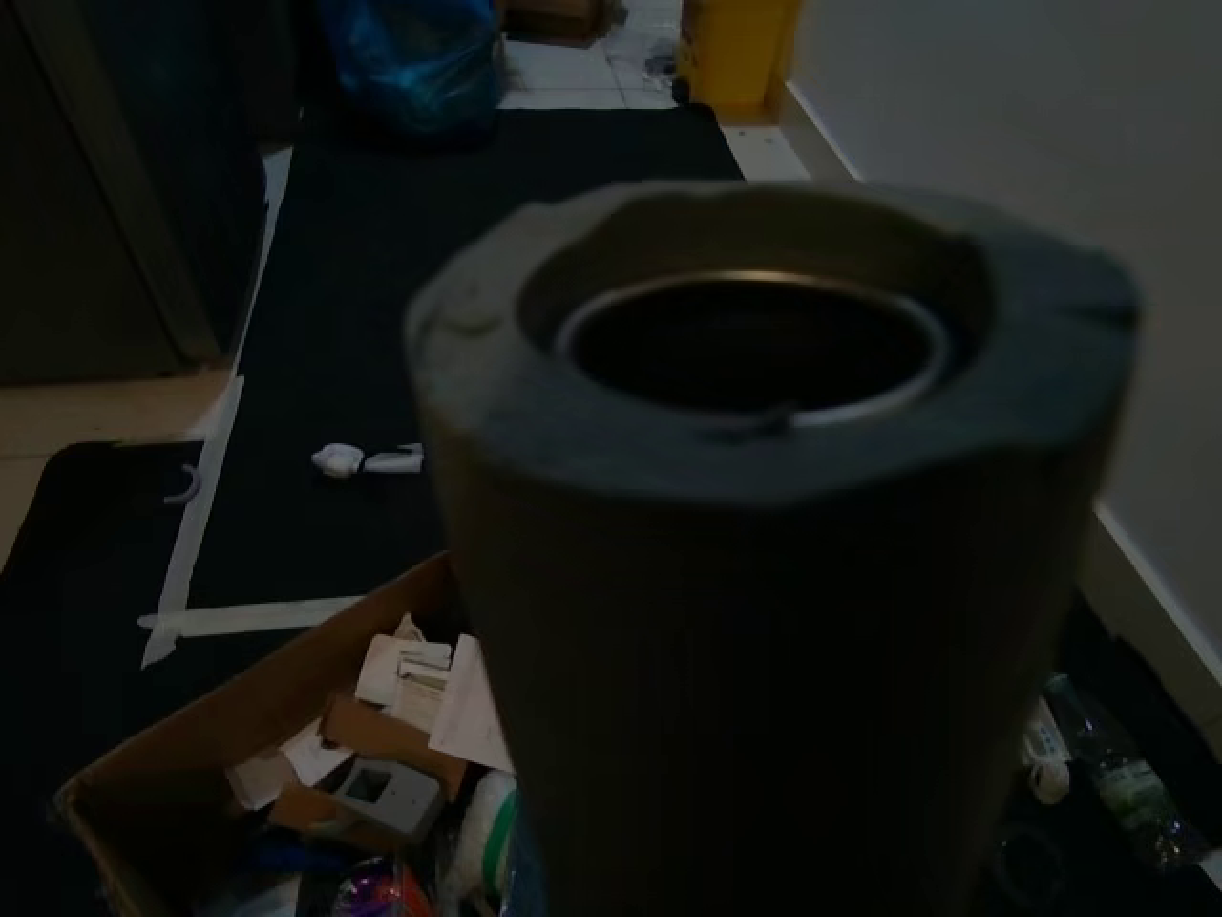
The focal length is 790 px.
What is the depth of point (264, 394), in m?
0.936
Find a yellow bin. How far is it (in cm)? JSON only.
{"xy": [736, 39], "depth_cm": 142.2}
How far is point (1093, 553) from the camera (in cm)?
80.9
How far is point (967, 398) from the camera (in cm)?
5.6
